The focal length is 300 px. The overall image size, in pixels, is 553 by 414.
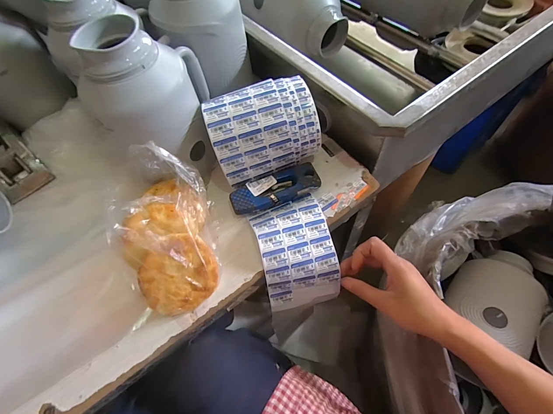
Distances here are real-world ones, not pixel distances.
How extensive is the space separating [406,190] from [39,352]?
799 mm

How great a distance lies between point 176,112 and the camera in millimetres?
368

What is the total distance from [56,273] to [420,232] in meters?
0.601

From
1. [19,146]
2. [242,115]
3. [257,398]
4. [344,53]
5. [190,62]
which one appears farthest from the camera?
[344,53]

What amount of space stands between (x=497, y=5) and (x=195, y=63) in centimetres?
76.3

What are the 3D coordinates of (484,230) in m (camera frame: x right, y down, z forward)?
(0.361, 0.041, 0.519)

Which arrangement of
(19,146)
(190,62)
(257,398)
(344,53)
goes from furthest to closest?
(344,53) → (19,146) → (190,62) → (257,398)

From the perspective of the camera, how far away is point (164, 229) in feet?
1.264

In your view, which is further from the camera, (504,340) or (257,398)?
(504,340)

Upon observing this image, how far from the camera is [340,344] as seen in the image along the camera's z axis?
2.838 ft

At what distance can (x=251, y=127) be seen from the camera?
0.393 metres

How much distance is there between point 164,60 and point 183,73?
0.027 metres

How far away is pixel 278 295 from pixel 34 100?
1.620 ft

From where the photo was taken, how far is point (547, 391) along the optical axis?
0.292 m

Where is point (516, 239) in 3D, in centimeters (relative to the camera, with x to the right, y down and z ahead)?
(55.7, 7.5, 69.3)

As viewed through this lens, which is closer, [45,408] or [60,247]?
[45,408]

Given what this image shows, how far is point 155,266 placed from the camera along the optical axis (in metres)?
0.361

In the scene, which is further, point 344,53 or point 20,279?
point 344,53

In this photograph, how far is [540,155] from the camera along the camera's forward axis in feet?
3.572

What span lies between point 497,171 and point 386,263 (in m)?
1.249

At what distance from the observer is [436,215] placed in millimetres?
582

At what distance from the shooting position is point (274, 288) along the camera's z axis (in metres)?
0.418

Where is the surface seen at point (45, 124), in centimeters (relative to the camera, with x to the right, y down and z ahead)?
(-39.5, -14.2, 51.0)
